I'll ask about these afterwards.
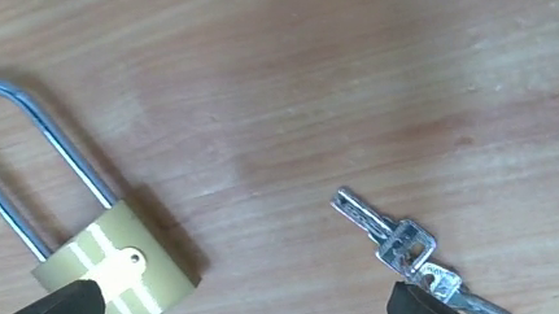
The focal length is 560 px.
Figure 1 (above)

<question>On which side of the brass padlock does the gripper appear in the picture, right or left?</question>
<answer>right</answer>
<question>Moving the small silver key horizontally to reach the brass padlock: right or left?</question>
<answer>left</answer>
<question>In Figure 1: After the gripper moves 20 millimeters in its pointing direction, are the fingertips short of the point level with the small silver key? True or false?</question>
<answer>true</answer>
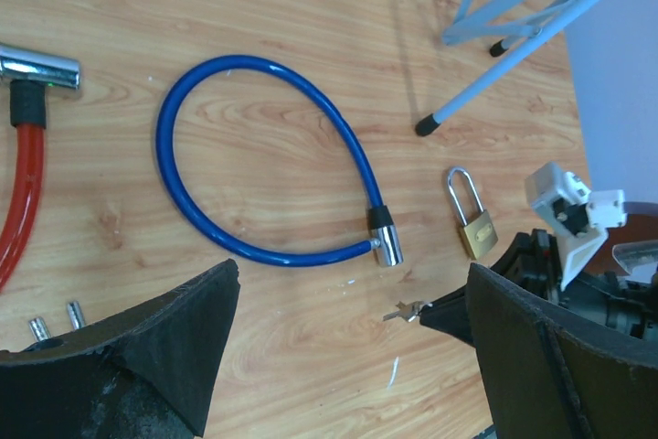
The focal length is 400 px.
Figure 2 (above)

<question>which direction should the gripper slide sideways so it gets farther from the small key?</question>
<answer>left</answer>
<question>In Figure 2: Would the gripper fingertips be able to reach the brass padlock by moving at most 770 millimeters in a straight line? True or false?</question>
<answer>true</answer>
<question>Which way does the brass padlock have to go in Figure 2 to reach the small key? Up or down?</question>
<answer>down</answer>
